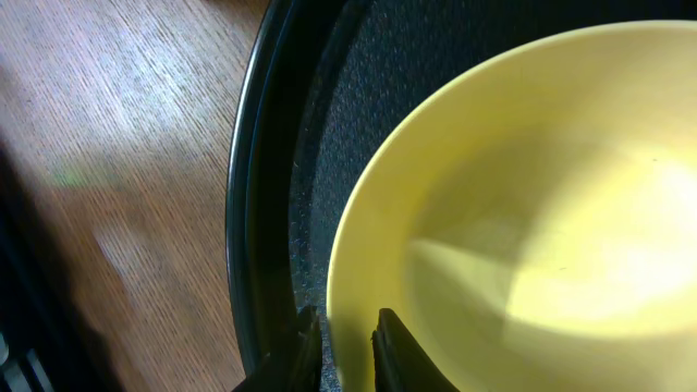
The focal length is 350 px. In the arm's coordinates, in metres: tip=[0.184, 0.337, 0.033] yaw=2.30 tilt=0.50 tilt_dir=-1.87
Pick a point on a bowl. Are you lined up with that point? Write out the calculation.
Bowl: pixel (516, 237)
Where the gripper would land: (344, 324)
Offset right in the picture ≈ 0.048 m
Offset up in the picture ≈ 0.022 m
Picture right, in the arm's axes = (cos(yaw), sin(yaw)) = (cos(2.30), sin(2.30)) = (-0.666, 0.746)
Picture up, in the arm's axes = (-sin(yaw), cos(yaw)) = (-0.746, -0.666)
Move = offset right × picture right + offset up × picture up = 0.048 × (-0.666, 0.746) + 0.022 × (-0.746, -0.666) = (-0.048, 0.021) m
New position = tip + move = (0.184, 0.337) + (-0.048, 0.021) = (0.136, 0.358) m
Distance to move = √((-0.048)² + 0.021²) = 0.052 m
Lined up (within 0.02 m)? 0.052 ≥ 0.02, so no
